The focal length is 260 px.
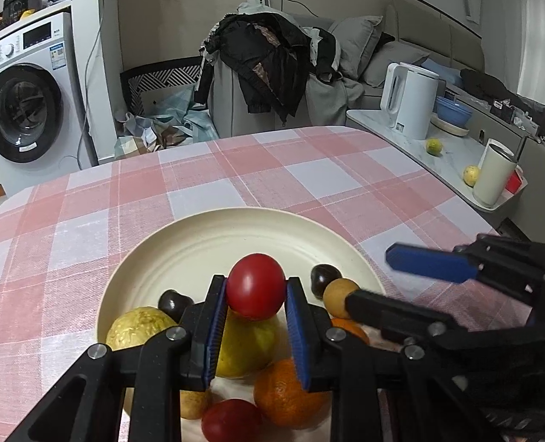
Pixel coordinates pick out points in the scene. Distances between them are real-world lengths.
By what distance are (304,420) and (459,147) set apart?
964mm

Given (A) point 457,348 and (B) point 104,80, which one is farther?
(B) point 104,80

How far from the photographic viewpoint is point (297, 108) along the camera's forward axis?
997mm

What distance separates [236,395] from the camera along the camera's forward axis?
13.3cm

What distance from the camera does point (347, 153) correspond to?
38.2cm

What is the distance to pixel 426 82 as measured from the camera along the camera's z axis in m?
0.596

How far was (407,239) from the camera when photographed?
0.822 feet

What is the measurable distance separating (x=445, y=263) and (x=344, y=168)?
9.40 inches

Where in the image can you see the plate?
(220, 239)

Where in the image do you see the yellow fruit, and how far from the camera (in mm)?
(245, 351), 121 mm

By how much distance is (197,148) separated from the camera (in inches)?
14.34

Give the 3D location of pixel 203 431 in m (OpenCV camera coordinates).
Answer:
(-0.032, 0.106, 0.096)

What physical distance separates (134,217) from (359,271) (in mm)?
223

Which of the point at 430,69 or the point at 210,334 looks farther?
the point at 430,69

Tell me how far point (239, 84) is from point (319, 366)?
3.246 feet

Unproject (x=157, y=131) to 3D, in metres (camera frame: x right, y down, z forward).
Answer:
(-0.551, -0.436, 1.133)

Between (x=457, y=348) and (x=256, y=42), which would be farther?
(x=256, y=42)

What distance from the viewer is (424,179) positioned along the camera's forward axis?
34.7 centimetres

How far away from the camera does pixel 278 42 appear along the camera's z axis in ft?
2.665
